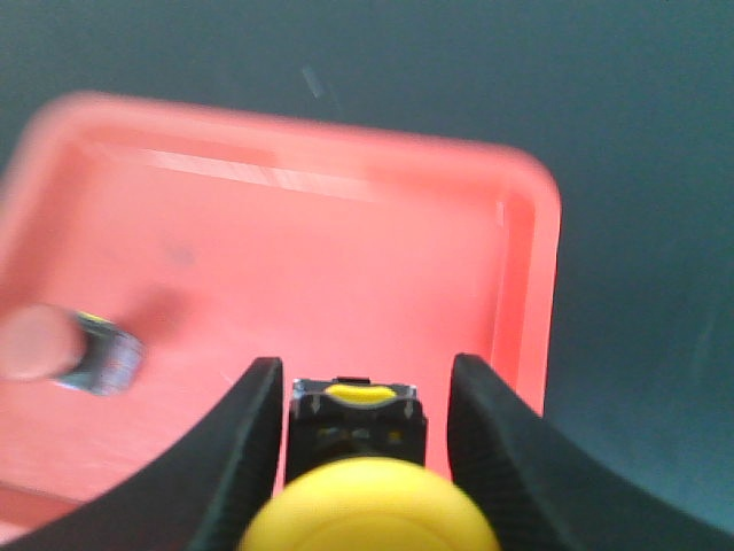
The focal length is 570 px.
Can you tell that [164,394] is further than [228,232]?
No

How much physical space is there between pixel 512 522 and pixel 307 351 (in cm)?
26.4

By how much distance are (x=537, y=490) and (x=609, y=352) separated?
28.6 centimetres

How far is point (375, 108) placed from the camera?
0.392m

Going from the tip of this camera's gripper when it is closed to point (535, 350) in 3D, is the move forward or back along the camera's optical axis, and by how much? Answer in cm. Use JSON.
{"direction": "forward", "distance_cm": 18.3}

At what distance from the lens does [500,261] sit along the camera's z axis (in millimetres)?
351

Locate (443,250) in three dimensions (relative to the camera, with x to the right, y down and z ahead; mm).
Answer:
(48, -4, 356)

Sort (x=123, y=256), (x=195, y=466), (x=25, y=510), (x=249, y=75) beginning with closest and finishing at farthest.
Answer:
(x=195, y=466)
(x=25, y=510)
(x=123, y=256)
(x=249, y=75)

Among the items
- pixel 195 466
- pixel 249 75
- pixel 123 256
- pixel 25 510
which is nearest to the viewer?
pixel 195 466

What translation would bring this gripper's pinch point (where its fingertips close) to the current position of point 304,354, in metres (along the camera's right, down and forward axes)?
(-0.037, 0.028, 0.218)

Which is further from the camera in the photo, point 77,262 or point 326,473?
point 77,262

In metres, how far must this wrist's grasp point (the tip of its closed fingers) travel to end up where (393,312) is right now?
0.224

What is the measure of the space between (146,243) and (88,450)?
12.7 centimetres

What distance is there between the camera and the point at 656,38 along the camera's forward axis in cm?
40.1

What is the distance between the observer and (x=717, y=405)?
1.044 feet

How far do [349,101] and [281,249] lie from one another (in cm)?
11.7

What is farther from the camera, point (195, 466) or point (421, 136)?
point (421, 136)

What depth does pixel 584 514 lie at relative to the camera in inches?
2.59

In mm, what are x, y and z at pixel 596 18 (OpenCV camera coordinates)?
(165, -170, 409)

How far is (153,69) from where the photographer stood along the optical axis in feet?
1.360

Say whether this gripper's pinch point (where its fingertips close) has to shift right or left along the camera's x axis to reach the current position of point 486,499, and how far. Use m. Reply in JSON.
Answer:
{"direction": "right", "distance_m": 0.020}

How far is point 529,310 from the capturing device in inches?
12.24

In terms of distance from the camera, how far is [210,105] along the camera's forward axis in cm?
40.2

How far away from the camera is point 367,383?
0.381ft

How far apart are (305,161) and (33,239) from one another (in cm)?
17.5

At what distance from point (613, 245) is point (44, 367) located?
1.053 ft

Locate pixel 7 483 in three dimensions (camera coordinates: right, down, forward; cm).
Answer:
(-20.3, 12.9, 32.3)
